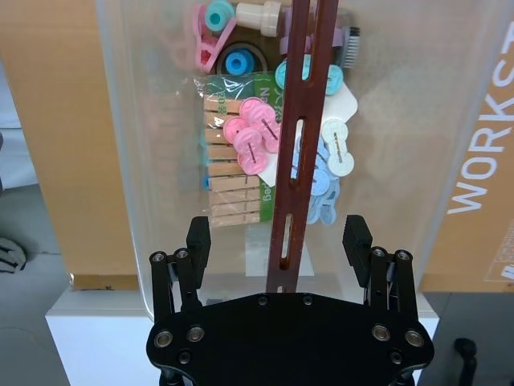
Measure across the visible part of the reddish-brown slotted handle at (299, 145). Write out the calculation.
True size ≈ 1.7 cm
Edge pixels: (280, 143), (316, 147)
Size in the image = √((316 - 280)² + (147 - 143)²) = 36 px
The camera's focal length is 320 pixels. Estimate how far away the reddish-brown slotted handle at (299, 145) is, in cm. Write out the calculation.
Depth = focal length · true size / size in the image = 320 · 1.7 / 36 = 15.1 cm
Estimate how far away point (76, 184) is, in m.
0.357
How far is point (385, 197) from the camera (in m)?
0.344
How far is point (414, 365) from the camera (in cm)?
9.9
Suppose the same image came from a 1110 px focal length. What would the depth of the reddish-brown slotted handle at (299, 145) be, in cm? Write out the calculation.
Depth = focal length · true size / size in the image = 1110 · 1.7 / 36 = 52.4 cm
